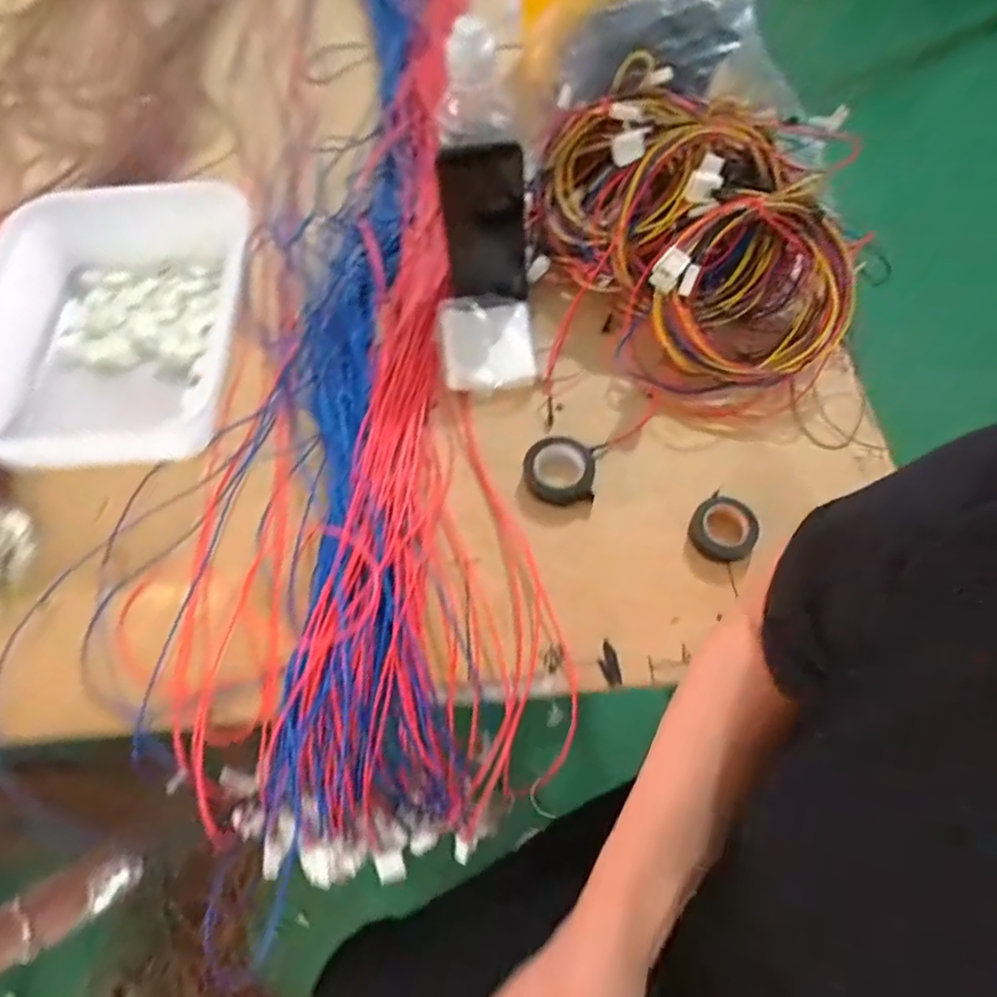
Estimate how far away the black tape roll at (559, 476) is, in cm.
55.9
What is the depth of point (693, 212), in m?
0.557
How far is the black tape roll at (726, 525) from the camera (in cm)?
52.3
